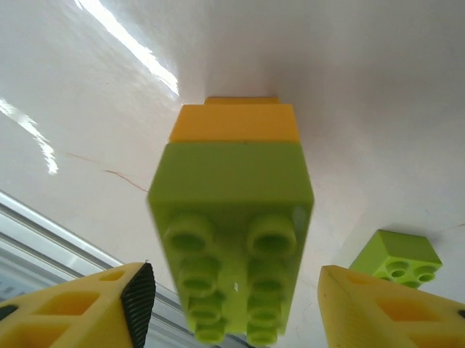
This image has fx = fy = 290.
Suppose the lime green brick at pixel (397, 257) stays put and the gripper edges left from the camera's view. Does the gap between them shrink?
no
Would the lime green brick at pixel (397, 257) survive a crop that discards the right half of the image?
no
